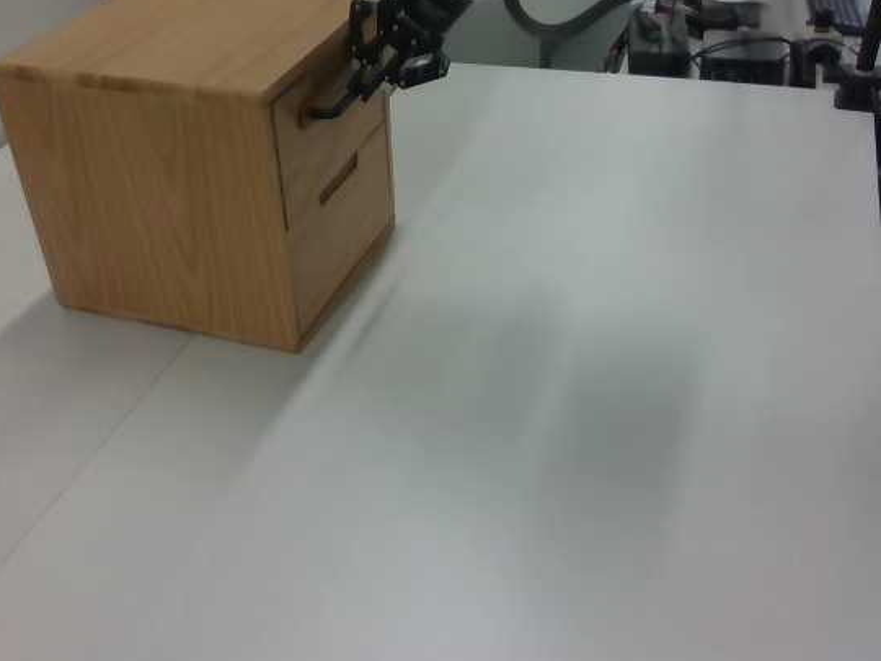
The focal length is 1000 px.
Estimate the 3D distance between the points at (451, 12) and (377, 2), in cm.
8.8
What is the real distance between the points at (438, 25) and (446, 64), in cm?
6.7
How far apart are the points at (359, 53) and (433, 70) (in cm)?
8.5
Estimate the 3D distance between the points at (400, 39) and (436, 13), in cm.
6.7
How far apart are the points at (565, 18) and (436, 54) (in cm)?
23.2
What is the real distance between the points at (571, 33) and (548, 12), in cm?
3.5
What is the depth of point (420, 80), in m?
1.11
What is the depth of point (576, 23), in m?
0.90
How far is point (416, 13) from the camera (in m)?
1.03
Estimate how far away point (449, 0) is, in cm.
101.9
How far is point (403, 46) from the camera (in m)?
1.09
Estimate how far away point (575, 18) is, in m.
0.89
